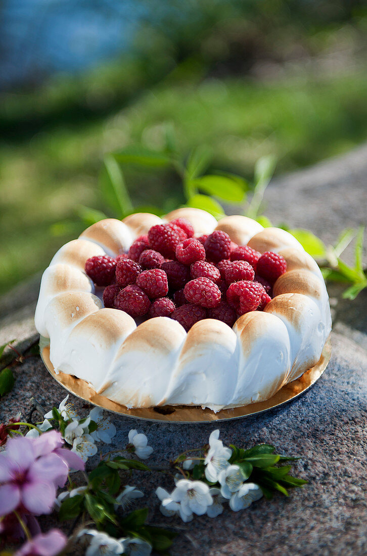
What is the true 3D distance from the white blossom located at (216, 457) to the spot at pixel (237, 473)? Answer in centimeters.
1.7 centimetres.
Let me know the depth of the white blossom located at (216, 457). Answer in centimeters.
45.2 centimetres.
I want to know how far the raspberry located at (202, 292) is from the camera. Answer in centimeters.
49.4 centimetres.
